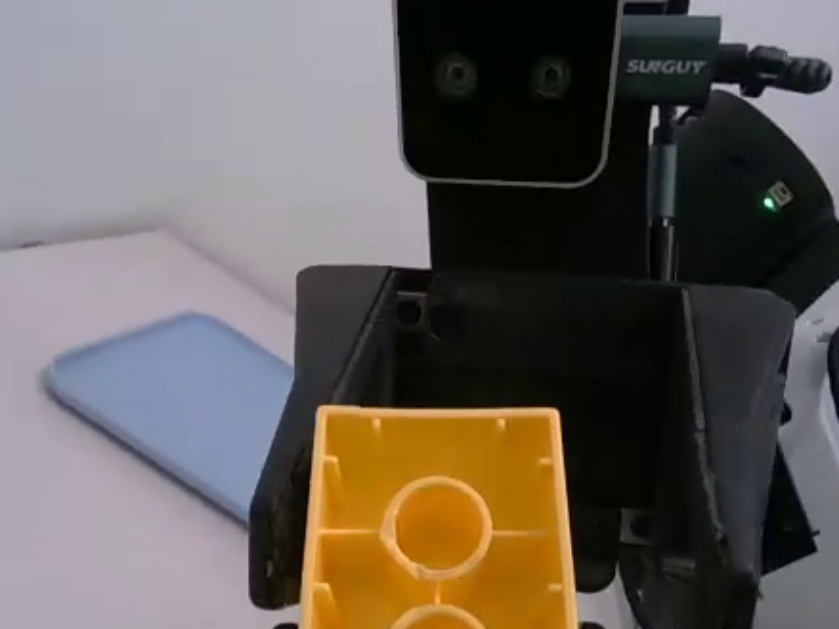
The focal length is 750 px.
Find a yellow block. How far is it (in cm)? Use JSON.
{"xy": [442, 587], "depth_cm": 8.9}
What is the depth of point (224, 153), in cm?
86.3
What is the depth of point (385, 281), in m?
0.152
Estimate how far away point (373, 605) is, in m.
0.090
